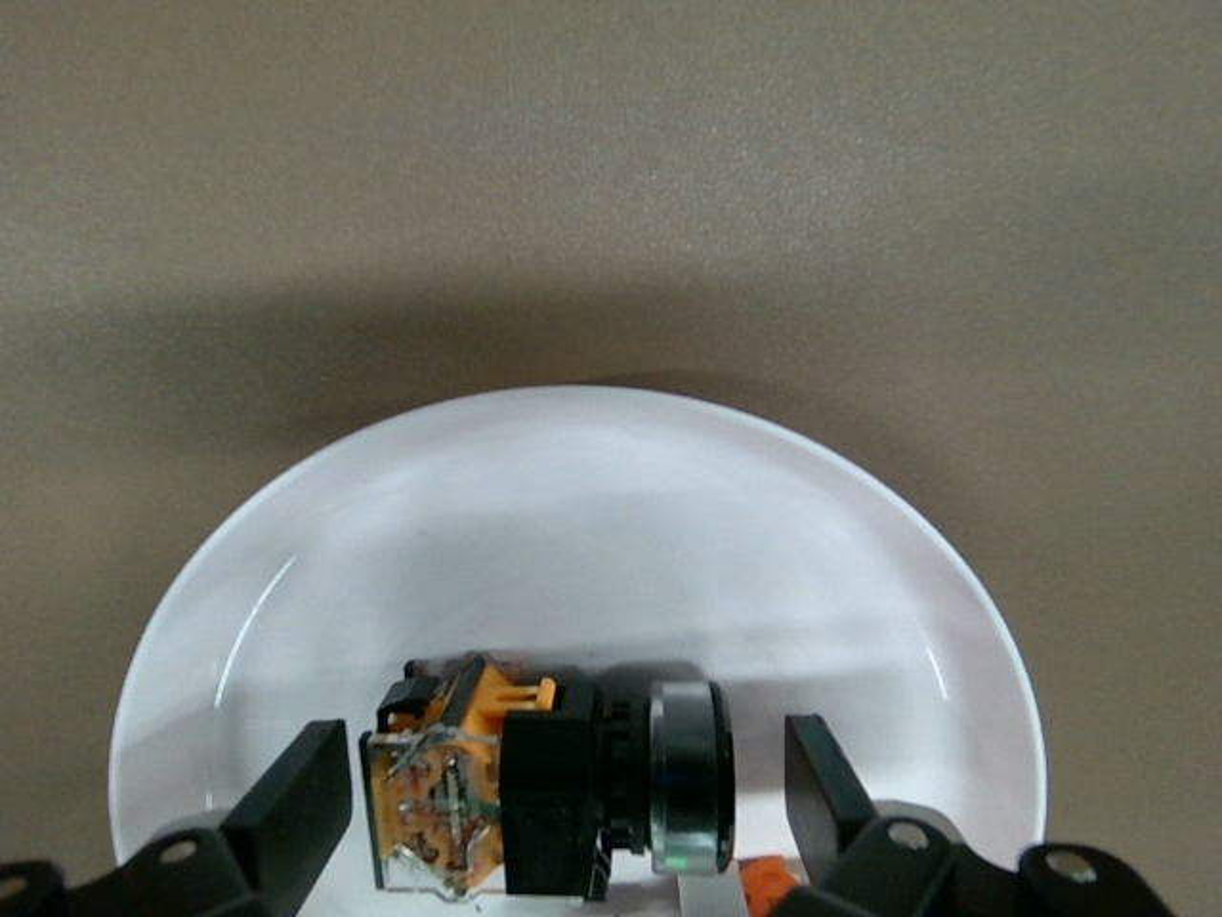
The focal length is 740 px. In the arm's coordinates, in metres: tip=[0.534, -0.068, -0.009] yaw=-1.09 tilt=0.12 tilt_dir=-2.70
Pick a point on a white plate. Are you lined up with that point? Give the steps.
White plate: pixel (587, 526)
Going straight down, the gripper lands at: (566, 730)
Offset right in the picture ≈ 0.006 m
Offset up in the picture ≈ 0.050 m
Picture right, in the arm's axes = (cos(yaw), sin(yaw)) = (cos(-1.09), sin(-1.09)) = (0.462, -0.887)
Picture up, in the arm's axes = (-sin(yaw), cos(yaw)) = (0.887, 0.462)
Move = offset right × picture right + offset up × picture up = 0.006 × (0.462, -0.887) + 0.050 × (0.887, 0.462) = (0.047, 0.018) m
New position = tip + move = (0.534, -0.068) + (0.047, 0.018) = (0.581, -0.050) m
Length of the move = √(0.047² + 0.018²) = 0.050 m
Lined up (within 0.02 m)? 0.050 ≥ 0.02, so no
